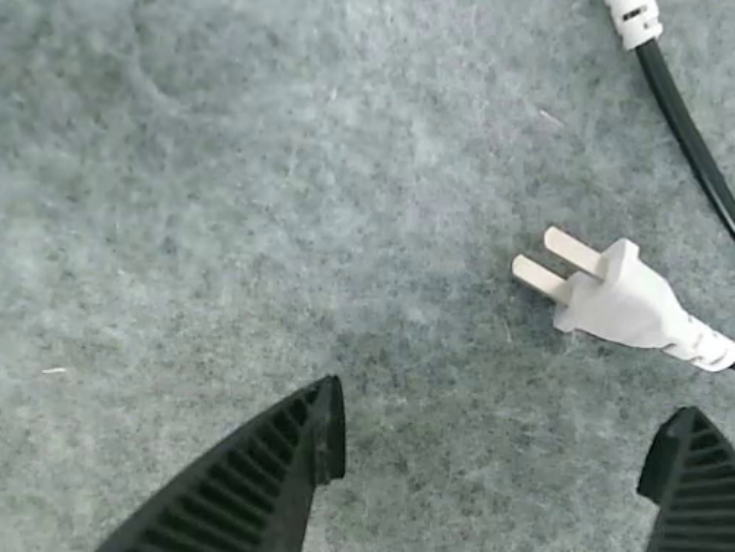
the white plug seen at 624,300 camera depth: 13.7 cm.
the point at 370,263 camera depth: 14.6 cm.
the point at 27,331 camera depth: 13.4 cm.
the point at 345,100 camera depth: 14.5 cm.
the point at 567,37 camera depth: 15.5 cm.
